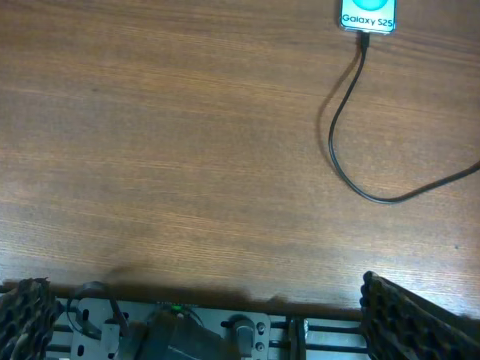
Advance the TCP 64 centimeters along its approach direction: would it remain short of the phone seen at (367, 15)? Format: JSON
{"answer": false}

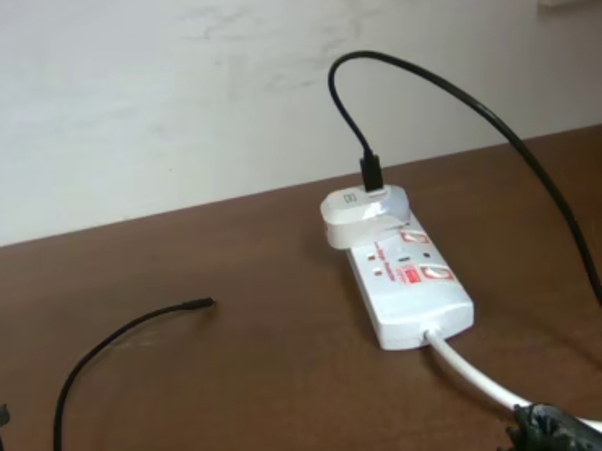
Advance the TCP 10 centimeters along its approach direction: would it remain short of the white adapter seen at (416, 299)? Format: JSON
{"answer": true}

